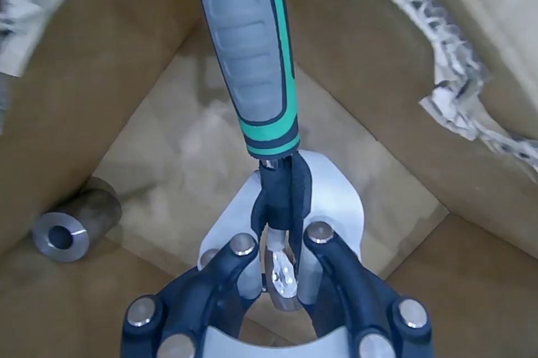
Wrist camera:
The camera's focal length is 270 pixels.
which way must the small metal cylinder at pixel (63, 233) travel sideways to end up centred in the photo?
Right.

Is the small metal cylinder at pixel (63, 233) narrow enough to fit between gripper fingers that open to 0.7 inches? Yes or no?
No.

